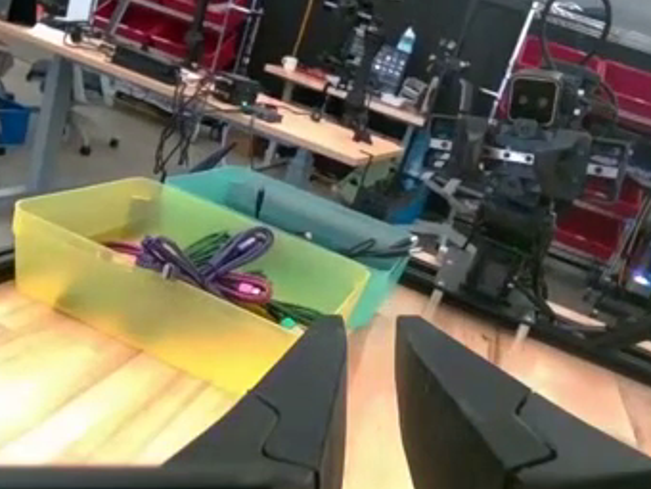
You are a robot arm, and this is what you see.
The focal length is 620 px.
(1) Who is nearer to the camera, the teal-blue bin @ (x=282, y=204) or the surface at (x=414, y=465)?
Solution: Closer: the surface at (x=414, y=465)
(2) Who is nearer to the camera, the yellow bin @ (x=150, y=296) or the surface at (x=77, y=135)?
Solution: Closer: the yellow bin @ (x=150, y=296)
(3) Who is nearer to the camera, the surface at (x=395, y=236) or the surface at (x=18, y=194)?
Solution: Closer: the surface at (x=395, y=236)
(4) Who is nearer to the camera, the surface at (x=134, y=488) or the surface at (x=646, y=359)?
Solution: Closer: the surface at (x=134, y=488)
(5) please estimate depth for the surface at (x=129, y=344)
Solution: 455 millimetres or so.
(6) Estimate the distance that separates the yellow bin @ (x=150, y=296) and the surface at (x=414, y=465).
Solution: Somewhere around 366 millimetres.
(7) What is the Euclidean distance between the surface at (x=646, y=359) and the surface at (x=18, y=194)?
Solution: I'd say 2826 millimetres.
